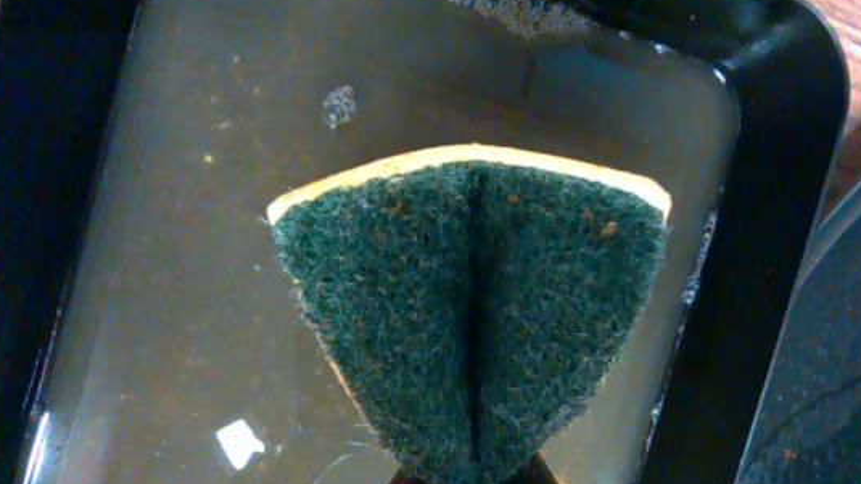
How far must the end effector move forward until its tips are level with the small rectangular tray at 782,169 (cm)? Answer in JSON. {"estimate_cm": 7.2}
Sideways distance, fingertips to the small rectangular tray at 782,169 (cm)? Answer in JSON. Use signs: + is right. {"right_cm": 8.7}
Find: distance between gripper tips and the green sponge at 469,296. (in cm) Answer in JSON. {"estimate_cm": 3.6}
